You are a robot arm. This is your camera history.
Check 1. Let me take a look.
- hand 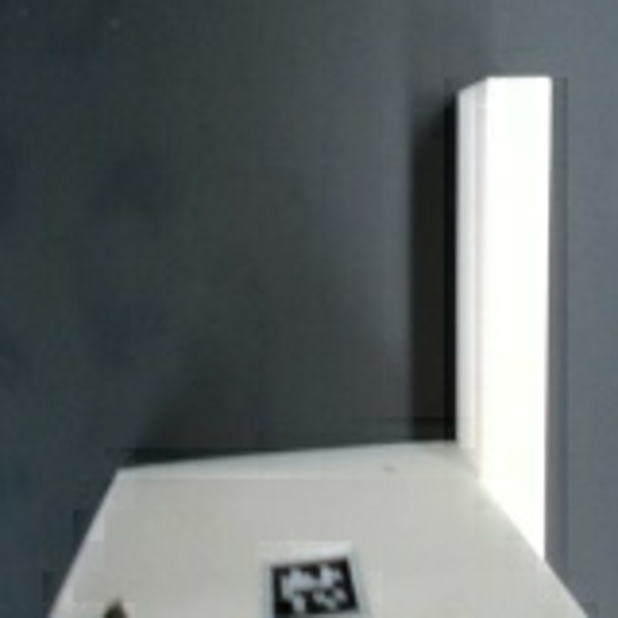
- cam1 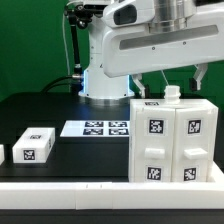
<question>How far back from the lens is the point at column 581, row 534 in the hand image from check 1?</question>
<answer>23.1 centimeters.</answer>
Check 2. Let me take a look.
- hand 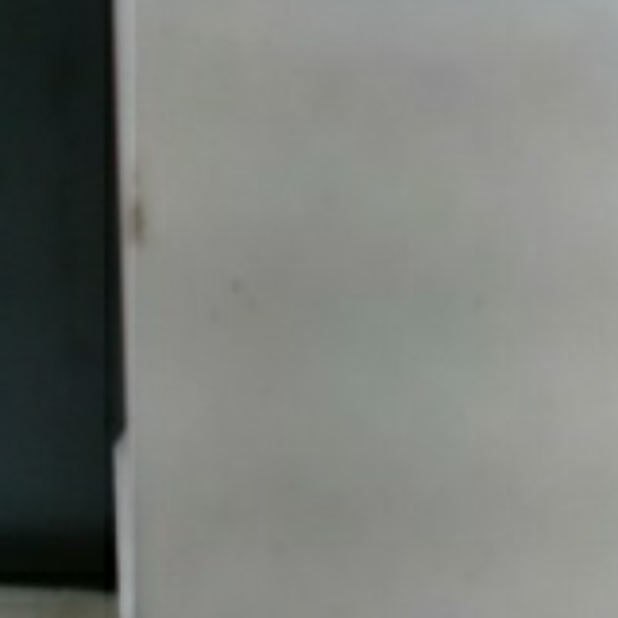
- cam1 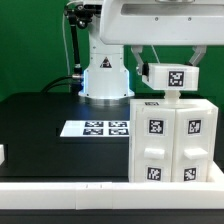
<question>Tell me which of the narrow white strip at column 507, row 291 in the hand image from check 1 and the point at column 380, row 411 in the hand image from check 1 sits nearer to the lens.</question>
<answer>The narrow white strip at column 507, row 291 in the hand image from check 1.</answer>
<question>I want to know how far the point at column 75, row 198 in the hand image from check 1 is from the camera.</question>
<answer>21.0 centimeters.</answer>
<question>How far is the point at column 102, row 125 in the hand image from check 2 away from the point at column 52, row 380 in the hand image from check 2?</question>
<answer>6.3 centimeters.</answer>
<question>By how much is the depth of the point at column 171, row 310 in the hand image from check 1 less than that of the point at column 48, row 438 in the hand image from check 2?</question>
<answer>5.0 centimeters.</answer>
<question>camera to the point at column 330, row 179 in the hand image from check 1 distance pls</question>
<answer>21.6 centimeters.</answer>
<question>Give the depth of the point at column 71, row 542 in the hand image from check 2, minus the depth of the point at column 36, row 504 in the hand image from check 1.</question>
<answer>5.3 centimeters.</answer>
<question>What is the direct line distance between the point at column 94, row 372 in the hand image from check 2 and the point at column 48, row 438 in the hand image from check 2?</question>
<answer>2.6 centimeters.</answer>
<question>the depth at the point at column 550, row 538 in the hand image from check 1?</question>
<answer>23.0 centimeters.</answer>
